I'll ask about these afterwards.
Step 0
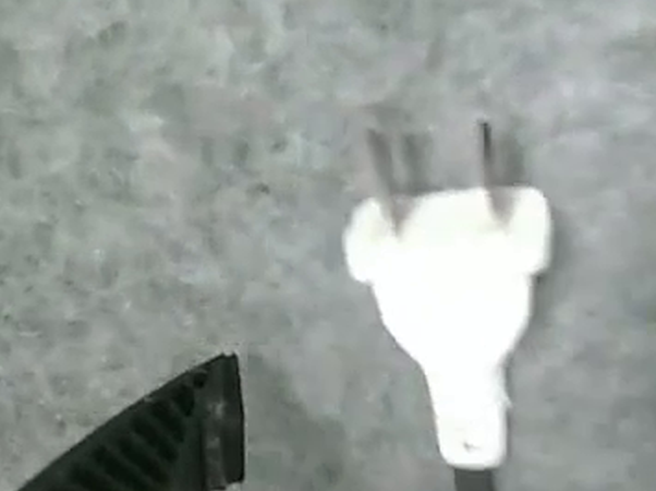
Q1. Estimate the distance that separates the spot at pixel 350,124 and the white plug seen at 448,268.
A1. 24mm

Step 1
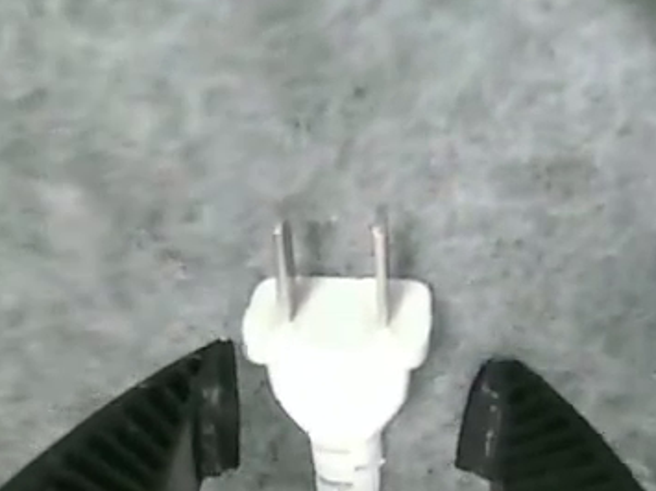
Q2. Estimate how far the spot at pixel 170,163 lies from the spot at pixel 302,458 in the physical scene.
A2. 53mm

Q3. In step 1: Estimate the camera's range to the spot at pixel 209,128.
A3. 111mm

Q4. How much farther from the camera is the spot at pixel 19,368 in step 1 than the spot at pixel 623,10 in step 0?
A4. 34mm

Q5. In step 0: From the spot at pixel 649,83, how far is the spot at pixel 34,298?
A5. 93mm

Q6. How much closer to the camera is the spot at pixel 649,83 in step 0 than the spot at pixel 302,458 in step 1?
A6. 32mm

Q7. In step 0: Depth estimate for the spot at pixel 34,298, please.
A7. 130mm

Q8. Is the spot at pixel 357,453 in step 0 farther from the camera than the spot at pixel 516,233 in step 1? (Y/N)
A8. Y

